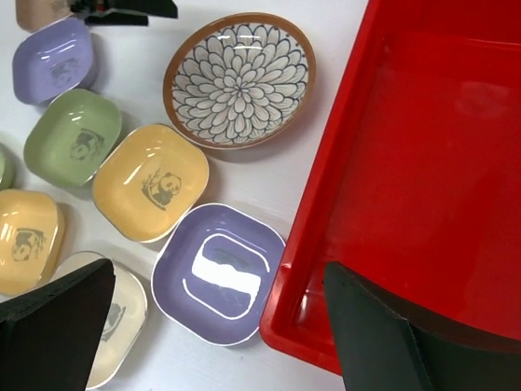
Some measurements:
Prompt: Where should a robot be, right or left of the red rectangular plastic bin near (412, 198), to push it away from the side edge of the picture it's nearest?
Response: right

Prompt: Would tapping the red rectangular plastic bin near (412, 198) from the right move it closer to the middle of the image?
Response: yes

Prompt: Pulling the yellow plate near (153, 177) to centre it in the picture: is the leading edge its right or left side?
Response: right

